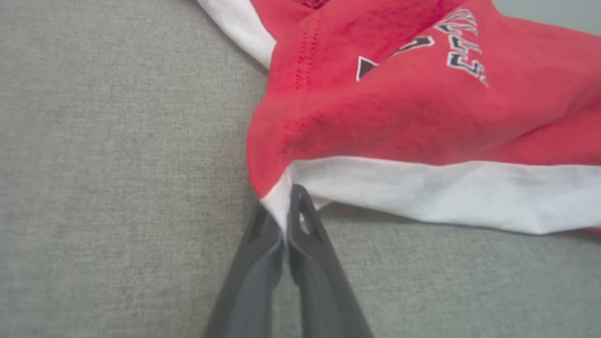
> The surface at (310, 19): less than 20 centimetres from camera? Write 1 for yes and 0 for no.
1
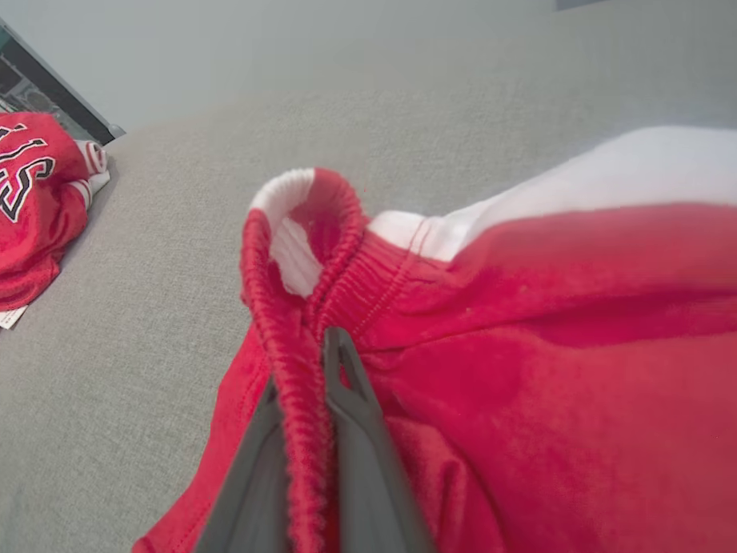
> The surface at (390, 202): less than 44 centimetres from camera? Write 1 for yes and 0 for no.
1
